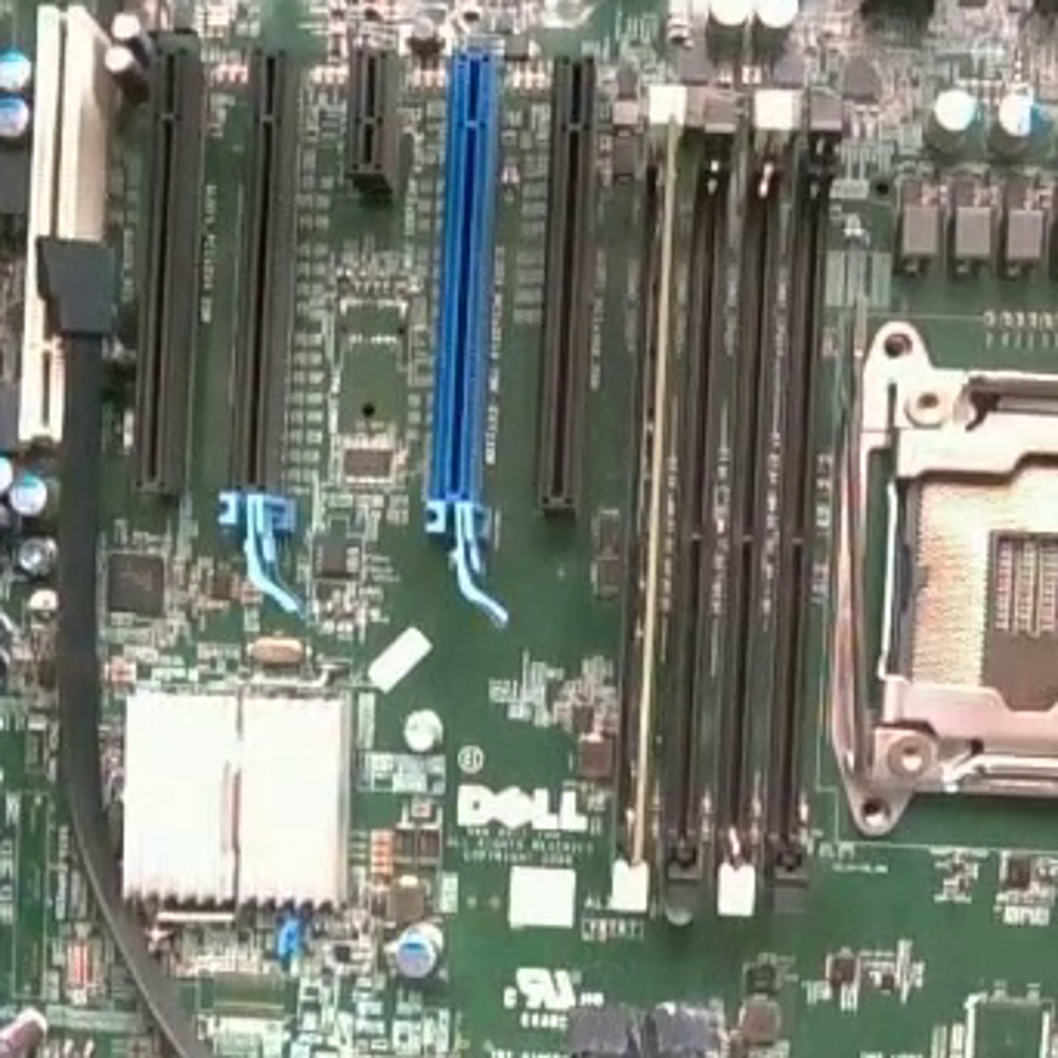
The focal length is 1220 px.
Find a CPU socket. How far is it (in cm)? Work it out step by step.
Location: (1025, 539)
Edge pixels: (1022, 797), (1031, 376)
Apparent span = √((1031 - 1022)² + (797 - 376)²) = 421 px
True span ≈ 8.4 cm
Distance = focal length × true span / apparent span = 1220 × 8.4 / 421 = 24.3 cm
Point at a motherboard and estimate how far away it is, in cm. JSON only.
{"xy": [725, 555], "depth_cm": 24.7}
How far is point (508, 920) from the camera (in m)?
0.25
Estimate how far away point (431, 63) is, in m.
0.25
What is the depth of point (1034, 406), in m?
0.24
